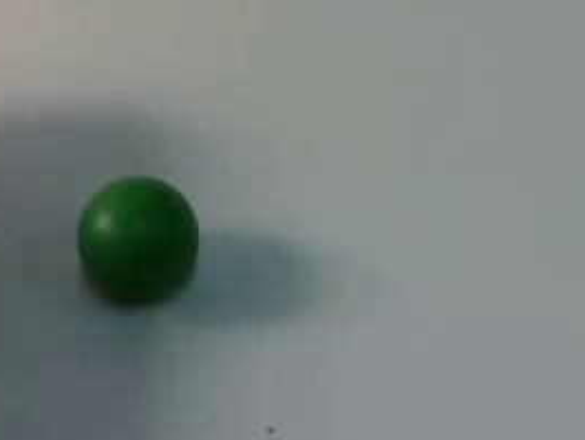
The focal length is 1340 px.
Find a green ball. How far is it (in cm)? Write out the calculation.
Position in the image: (140, 233)
Endpoints: (137, 177), (137, 304)
Span in the image = 304 - 177 = 127 px
Actual span ≈ 4.5 cm
Depth = focal length × actual span / span in the image = 1340 × 4.5 / 127 = 47.5 cm
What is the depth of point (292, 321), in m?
0.484
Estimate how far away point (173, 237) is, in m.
0.475
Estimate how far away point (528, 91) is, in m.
0.561
